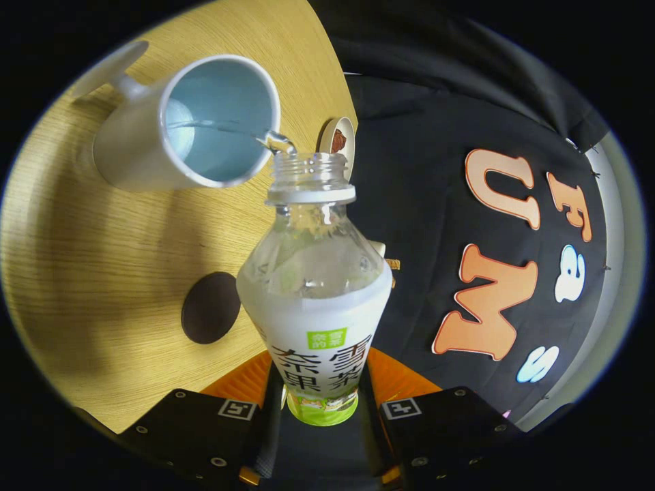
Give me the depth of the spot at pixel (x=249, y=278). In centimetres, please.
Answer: 7.4
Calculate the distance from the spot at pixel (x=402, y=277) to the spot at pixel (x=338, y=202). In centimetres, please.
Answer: 53.4
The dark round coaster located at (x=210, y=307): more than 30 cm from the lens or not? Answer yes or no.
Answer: no
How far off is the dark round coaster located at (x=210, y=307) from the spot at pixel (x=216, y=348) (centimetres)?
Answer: 7.8
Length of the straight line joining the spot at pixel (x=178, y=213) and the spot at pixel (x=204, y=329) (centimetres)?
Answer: 14.9
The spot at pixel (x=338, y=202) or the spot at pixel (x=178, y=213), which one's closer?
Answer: spot at pixel (x=338, y=202)
